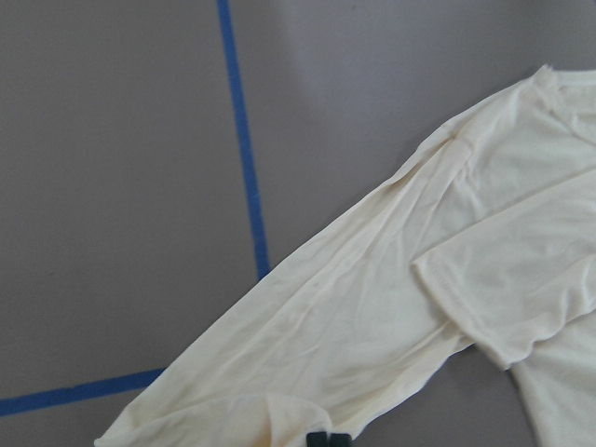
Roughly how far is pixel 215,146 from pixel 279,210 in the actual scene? 7 centimetres
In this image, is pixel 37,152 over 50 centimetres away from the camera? No
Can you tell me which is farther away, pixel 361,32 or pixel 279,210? Pixel 361,32
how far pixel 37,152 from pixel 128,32 12 centimetres
